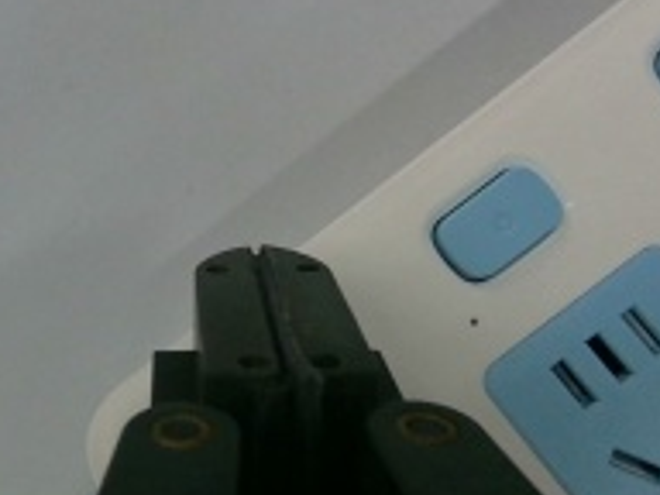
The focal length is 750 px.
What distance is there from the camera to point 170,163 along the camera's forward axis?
150 mm

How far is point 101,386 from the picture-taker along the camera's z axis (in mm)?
144

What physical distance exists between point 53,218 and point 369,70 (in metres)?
0.071

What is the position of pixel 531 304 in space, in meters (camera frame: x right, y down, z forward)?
(0.029, 0.009, 0.118)

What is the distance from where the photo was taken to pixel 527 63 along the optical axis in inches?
6.08

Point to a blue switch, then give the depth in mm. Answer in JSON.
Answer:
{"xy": [500, 221], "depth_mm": 118}

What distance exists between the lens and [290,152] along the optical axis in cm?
15.1

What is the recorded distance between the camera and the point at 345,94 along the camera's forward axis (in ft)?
0.501

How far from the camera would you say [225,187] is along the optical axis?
15.0 cm

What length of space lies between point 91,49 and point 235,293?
0.283 ft

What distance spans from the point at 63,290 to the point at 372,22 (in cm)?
8.3

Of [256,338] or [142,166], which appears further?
[142,166]

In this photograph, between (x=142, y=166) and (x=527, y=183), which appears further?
(x=142, y=166)

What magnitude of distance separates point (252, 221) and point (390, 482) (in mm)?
89

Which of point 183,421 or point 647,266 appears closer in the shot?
point 183,421

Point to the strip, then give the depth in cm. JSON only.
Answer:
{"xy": [637, 307], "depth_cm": 11.9}

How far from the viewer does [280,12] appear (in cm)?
15.4

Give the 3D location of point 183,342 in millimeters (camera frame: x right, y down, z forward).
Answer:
(-28, 18, 141)

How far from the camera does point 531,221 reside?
11.8 cm
